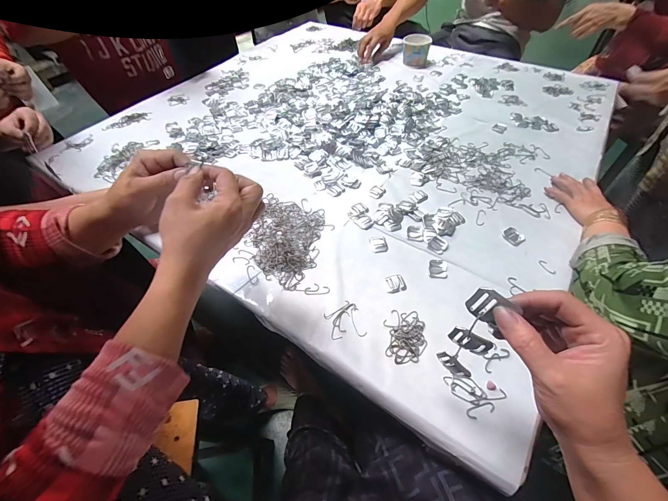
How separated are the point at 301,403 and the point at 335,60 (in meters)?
1.158

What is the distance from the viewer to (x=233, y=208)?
0.924 feet

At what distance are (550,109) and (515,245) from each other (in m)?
0.556

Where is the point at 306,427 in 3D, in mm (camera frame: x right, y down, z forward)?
(-63, 420, 713)

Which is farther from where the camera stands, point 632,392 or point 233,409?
point 233,409

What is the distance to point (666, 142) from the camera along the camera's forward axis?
734 millimetres

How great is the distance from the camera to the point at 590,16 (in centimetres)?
86.3

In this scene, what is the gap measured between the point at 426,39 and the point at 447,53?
5.81 inches

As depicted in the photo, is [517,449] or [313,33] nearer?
[517,449]

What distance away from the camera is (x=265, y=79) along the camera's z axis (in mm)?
1055

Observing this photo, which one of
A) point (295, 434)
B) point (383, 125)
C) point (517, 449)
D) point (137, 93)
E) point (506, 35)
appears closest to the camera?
point (517, 449)

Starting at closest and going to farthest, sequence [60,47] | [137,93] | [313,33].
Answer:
[60,47], [137,93], [313,33]

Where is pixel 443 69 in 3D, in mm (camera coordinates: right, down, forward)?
(378, -620, 1043)

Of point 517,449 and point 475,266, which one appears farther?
point 475,266

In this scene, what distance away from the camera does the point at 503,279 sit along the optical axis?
0.507m

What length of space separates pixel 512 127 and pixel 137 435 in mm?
961

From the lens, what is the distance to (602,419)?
19.1cm

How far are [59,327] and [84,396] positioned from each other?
0.290 metres

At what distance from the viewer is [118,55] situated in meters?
1.027

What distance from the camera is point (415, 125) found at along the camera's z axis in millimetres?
810

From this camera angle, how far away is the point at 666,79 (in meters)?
0.544

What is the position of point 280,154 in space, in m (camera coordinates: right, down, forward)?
(-0.131, -0.238, 0.760)

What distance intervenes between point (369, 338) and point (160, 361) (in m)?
0.287
